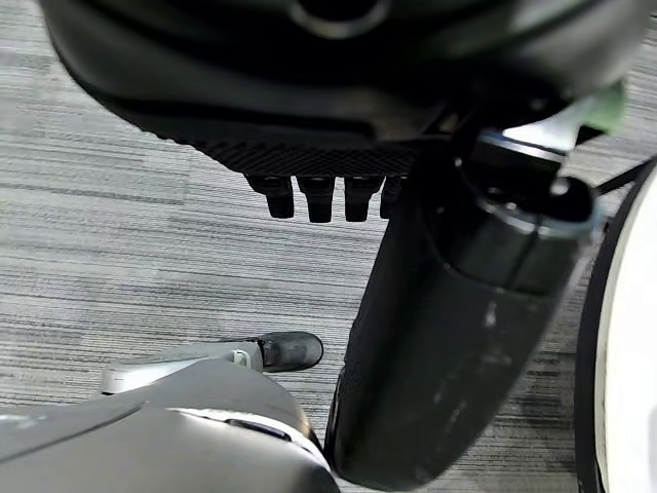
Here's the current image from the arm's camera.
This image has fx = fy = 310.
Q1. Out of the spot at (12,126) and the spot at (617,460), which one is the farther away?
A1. spot at (12,126)

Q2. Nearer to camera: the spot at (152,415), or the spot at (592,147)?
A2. spot at (152,415)

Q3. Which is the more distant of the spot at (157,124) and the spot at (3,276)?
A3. spot at (3,276)

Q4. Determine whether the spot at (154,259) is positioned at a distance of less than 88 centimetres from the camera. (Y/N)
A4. Y.

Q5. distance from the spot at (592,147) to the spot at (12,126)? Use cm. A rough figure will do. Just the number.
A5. 126

